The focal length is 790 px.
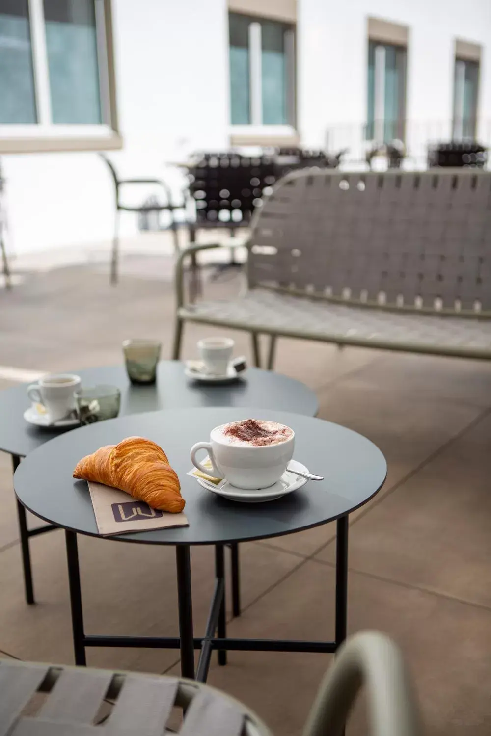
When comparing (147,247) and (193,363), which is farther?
(147,247)

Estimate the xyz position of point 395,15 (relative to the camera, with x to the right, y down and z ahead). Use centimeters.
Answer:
(207, -485, 1094)

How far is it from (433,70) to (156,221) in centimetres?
661

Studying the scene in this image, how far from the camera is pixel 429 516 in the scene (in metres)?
1.90

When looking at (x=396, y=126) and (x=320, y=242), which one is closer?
(x=320, y=242)

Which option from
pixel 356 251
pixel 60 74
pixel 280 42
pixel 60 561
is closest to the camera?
pixel 60 561

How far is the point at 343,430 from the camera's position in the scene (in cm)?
128

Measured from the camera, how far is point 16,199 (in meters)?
6.69

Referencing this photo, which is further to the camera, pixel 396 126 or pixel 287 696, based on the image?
pixel 396 126

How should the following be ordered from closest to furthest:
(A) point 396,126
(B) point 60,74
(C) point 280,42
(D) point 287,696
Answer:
(D) point 287,696 → (B) point 60,74 → (C) point 280,42 → (A) point 396,126

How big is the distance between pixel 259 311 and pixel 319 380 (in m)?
0.65

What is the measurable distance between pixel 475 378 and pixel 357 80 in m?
8.38

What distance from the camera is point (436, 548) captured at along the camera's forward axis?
5.74 feet

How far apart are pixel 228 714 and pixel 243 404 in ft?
2.98

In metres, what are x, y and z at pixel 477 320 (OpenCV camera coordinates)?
(0.71, -0.14, 2.42)

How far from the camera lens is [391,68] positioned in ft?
38.1

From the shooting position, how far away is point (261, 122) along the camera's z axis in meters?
9.47

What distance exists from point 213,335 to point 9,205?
11.6 ft

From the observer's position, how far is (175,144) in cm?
793

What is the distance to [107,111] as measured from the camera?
7.37m

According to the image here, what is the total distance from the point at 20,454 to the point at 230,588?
553 millimetres

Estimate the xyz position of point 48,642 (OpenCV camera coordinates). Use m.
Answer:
(-0.36, 0.50, 1.44)

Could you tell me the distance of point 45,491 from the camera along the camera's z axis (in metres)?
1.05
